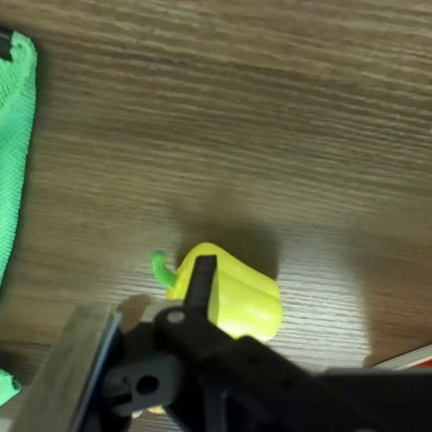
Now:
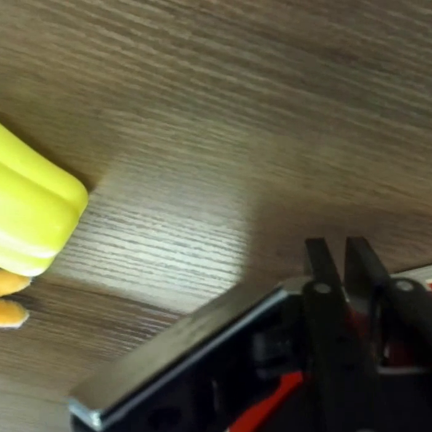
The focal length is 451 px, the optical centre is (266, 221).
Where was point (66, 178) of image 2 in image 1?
[269, 280]
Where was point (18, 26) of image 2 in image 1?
[236, 184]
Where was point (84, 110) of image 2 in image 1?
[276, 230]
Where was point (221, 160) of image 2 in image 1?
[373, 251]
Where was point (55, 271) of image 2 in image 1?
hidden
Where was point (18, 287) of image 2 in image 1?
hidden
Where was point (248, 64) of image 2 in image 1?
[395, 186]
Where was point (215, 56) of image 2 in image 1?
[372, 185]
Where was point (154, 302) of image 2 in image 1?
[316, 362]
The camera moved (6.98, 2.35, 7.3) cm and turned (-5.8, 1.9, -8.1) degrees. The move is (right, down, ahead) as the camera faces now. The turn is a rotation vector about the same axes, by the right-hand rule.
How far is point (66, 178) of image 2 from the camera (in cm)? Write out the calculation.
Same point in image 1: (269, 280)
Lens distortion: small
Without the rotation = (269, 280) rotated by (5.8, -1.9, 8.1) degrees = (249, 233)
Disparity in x = 249 - 66 = 183 px
Pixels from centre = 249 - 266 = -17 px
Depth = (focal length * move right - pixels from centre * move ahead) / disparity = (451 * 6.98 - (-17) * 7.3) / 183 = (3147.98 - (-124.1)) / 183 = 3272.08 / 183 = 17.9 cm
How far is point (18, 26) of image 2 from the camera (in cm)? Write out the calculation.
Same point in image 1: (236, 184)
Lens distortion: small
Without the rotation = (236, 184) rotated by (5.8, -1.9, 8.1) degrees = (229, 132)
Disparity in x = 229 - 18 = 211 px
Pixels from centre = 229 - 266 = -37 px
Depth = (focal length * move right - pixels from centre * move ahead) / disparity = (451 * 6.98 - (-37) * 7.3) / 211 = (3147.98 - (-270.1)) / 211 = 3418.08 / 211 = 16.2 cm
